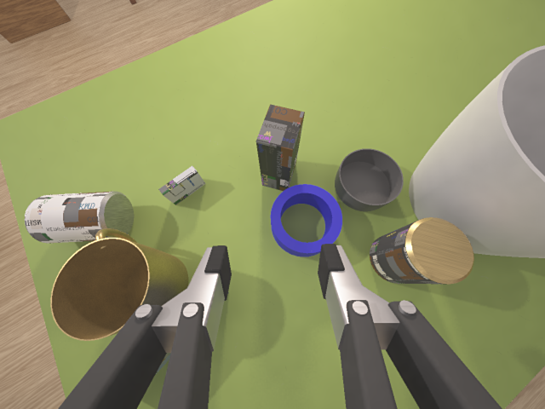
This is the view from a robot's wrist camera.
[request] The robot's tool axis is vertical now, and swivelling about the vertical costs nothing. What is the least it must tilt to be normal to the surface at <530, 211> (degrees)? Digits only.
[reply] 88
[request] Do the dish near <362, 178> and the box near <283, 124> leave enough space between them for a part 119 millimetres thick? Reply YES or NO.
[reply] NO
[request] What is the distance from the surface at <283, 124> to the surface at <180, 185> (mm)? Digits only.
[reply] 189
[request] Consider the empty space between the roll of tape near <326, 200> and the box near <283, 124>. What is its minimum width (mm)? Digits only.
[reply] 11
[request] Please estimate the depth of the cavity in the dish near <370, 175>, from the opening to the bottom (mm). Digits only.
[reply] 36
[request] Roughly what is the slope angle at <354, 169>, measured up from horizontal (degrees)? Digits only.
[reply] 0
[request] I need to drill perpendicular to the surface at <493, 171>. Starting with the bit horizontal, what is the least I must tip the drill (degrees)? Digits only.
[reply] 2
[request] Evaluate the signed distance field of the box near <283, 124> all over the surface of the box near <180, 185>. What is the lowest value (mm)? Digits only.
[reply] 102
